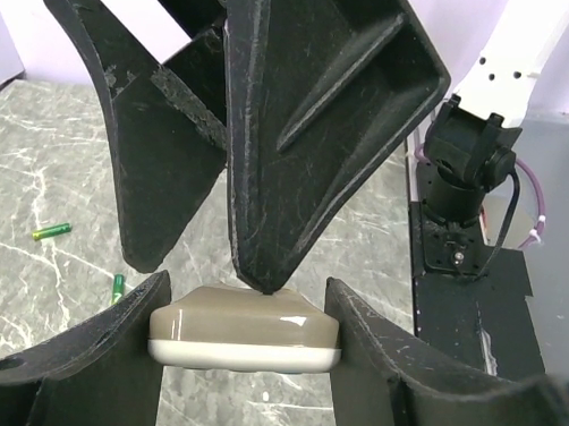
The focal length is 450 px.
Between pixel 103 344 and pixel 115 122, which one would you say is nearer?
pixel 103 344

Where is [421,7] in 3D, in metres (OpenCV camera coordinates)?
(0.204, -0.308, 0.682)

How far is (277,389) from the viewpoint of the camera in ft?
1.296

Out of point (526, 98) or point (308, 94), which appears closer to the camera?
point (308, 94)

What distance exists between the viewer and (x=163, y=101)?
189 mm

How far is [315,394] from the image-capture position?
0.392 metres

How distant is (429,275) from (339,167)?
0.402 m

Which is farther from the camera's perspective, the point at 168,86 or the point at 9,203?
the point at 9,203

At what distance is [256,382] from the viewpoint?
39.9 cm

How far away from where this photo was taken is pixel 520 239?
535 millimetres

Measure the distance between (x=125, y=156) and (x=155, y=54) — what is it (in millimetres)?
683

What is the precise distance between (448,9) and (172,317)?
2.343ft

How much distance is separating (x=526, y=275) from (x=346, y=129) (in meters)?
0.454

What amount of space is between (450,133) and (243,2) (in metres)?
0.400

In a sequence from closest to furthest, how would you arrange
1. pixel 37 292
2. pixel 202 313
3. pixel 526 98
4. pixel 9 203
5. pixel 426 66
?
pixel 202 313 → pixel 426 66 → pixel 526 98 → pixel 37 292 → pixel 9 203

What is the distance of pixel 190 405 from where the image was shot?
1.254 ft

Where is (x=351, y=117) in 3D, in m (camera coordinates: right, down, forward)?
(0.019, -0.027, 0.127)

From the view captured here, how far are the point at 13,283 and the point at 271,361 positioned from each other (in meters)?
0.477

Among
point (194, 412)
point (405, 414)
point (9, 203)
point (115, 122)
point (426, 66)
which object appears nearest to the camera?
point (405, 414)

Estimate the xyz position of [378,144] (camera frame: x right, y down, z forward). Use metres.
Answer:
(0.026, -0.019, 0.127)

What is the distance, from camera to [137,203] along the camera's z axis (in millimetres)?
179

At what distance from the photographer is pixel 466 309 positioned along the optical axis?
458 millimetres

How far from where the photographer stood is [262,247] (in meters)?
0.109
